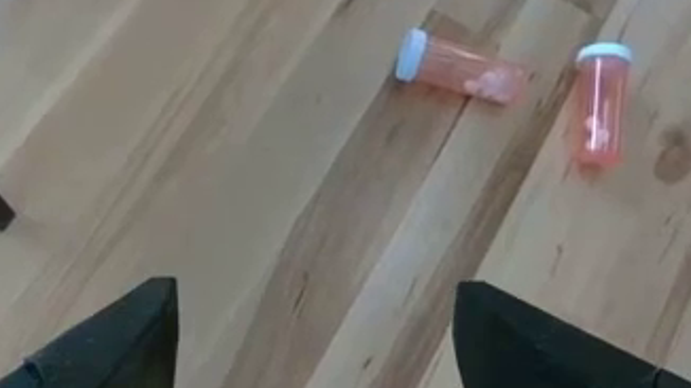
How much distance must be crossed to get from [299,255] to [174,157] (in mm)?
78

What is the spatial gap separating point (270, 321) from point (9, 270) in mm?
123

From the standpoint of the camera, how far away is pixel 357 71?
0.37m

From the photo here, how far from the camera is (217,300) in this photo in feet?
1.04

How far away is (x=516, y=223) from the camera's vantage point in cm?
35.6

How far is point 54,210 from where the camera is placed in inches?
12.37

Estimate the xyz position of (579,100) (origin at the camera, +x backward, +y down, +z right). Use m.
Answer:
(-0.382, -0.050, 0.123)

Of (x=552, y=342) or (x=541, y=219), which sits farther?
(x=541, y=219)

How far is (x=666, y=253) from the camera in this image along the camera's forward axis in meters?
0.37

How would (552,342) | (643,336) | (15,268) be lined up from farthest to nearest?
(643,336), (15,268), (552,342)

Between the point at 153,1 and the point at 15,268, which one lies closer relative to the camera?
the point at 15,268

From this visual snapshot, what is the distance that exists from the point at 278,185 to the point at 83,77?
0.11 m

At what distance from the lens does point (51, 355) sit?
7.3cm

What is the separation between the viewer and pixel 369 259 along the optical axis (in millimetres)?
336

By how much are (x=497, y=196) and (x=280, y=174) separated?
0.11 m

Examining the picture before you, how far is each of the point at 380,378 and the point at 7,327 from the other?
17.1 centimetres

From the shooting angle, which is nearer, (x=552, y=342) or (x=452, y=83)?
(x=552, y=342)

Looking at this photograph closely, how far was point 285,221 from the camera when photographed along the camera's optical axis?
0.33 meters

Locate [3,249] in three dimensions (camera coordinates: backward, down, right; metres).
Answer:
(-0.304, 0.026, -0.160)

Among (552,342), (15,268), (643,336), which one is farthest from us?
(643,336)

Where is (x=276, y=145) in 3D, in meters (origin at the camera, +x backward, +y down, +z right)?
(-0.346, -0.025, -0.036)

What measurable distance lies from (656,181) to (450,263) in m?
0.12

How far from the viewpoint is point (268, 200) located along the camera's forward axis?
33.6cm
